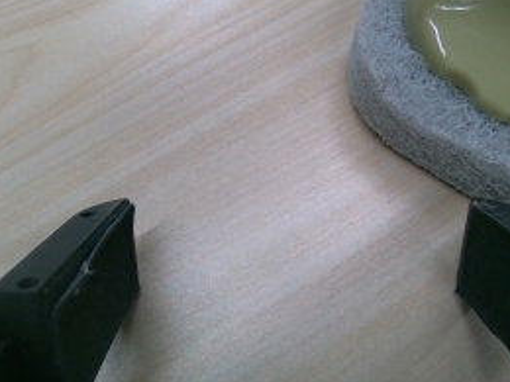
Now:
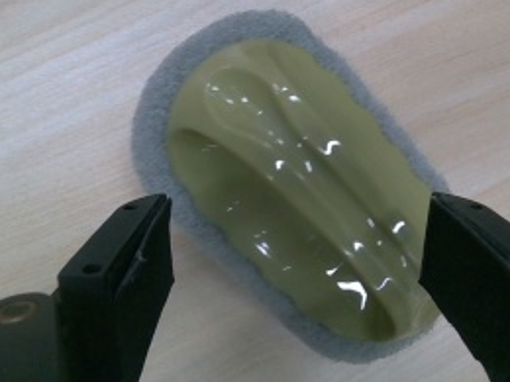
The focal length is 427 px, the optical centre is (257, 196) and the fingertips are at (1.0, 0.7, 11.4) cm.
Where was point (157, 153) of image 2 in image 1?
[408, 49]
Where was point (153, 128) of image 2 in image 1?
[392, 27]
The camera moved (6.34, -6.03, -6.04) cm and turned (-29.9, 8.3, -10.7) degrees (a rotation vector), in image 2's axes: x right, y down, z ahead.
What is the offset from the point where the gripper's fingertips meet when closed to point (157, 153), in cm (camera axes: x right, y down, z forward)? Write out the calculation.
Same point in image 1: (408, 49)
Lens distortion: small
Corrected for the turn = (408, 49) rotated by (29.9, -8.3, 10.7) degrees = (442, -227)
Parallax in y = -227 - 153 = -380 px
Pixels from centre = -227 - 196 = -423 px
Depth = (focal length * move down - pixels from centre * move ahead) / parallax = (427 * (-6.03) - (-423) * (-6.04)) / (-380) = (-2574.81 - 2554.92) / (-380) = -5129.73 / (-380) = 13.5 cm
Right of the camera = (x - centre x) * depth / focal length = (157 - 257) * 13.5 / 427 = -3.2 cm
Down from the camera = (y - centre y) * depth / focal length = (153 - 196) * 13.5 / 427 = -1.4 cm
From the fingertips = (right, down, depth) - fingertips = (-3.2, -1.4, 13.5) - (1.0, 0.7, 11.4) = (-4.2, -2.1, 2.1) cm
Between the fingers? no
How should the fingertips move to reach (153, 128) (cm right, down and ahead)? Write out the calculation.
Same point in image 1: (392, 27)
Lens distortion: small
Corrected for the turn = (392, 27) rotated by (29.9, -8.3, 10.7) degrees = (435, -275)
Parallax in y = -275 - 128 = -403 px
Pixels from centre = -275 - 196 = -471 px
Depth = (focal length * move down - pixels from centre * move ahead) / parallax = (427 * (-6.03) - (-471) * (-6.04)) / (-403) = (-2574.81 - 2844.84) / (-403) = -5419.65 / (-403) = 13.4 cm
Right of the camera = (x - centre x) * depth / focal length = (153 - 257) * 13.4 / 427 = -3.3 cm
Down from the camera = (y - centre y) * depth / focal length = (128 - 196) * 13.4 / 427 = -2.1 cm
From the fingertips = (right, down, depth) - fingertips = (-3.3, -2.1, 13.4) - (1.0, 0.7, 11.4) = (-4.3, -2.8, 2.0) cm
Between the fingers? no
